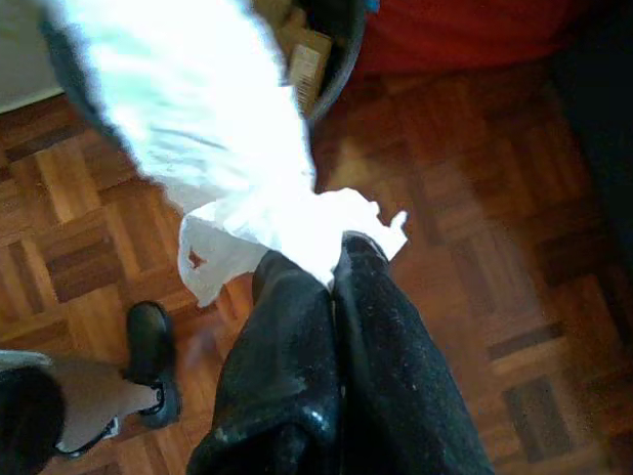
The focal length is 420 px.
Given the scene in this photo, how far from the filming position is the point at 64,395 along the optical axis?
34.9 centimetres

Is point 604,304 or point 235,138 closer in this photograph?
point 235,138

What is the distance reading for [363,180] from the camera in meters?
0.666

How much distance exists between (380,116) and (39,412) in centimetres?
57.3

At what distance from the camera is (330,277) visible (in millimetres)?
71

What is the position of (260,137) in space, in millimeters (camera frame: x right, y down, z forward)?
(-13, -24, 98)

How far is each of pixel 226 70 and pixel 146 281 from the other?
0.646 metres

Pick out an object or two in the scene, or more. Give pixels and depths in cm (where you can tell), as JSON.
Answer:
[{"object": "black trash bin", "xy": [340, 50]}, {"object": "crumpled white tissue", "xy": [233, 163], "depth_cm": 9.8}]

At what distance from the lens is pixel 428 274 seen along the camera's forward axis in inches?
26.03

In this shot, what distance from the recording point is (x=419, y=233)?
2.165ft

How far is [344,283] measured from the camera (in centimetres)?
6.8

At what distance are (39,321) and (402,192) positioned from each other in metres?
0.643

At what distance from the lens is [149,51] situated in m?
0.095

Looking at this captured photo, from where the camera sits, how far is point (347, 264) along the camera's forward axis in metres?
0.072

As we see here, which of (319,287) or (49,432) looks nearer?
(319,287)

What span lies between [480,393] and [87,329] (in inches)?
25.73

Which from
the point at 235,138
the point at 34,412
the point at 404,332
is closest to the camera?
the point at 404,332

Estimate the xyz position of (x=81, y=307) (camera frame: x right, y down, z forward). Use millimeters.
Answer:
(-394, 118, 686)
